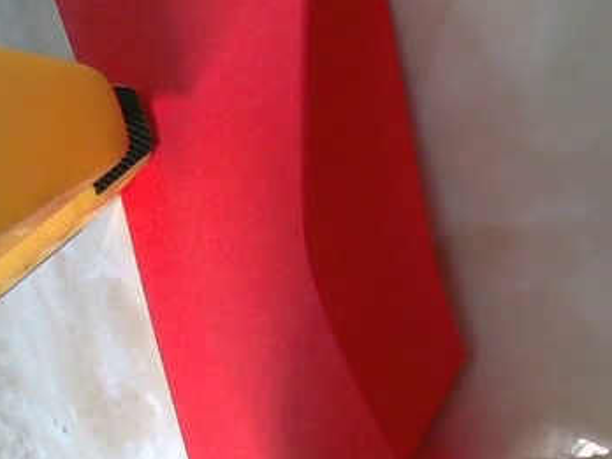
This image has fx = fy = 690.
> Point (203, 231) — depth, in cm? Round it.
13 cm
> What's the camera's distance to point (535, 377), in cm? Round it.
9 cm
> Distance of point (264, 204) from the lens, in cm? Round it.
12 cm
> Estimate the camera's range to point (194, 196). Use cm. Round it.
13 cm
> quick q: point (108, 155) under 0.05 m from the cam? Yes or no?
no
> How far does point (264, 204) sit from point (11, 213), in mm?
39 mm
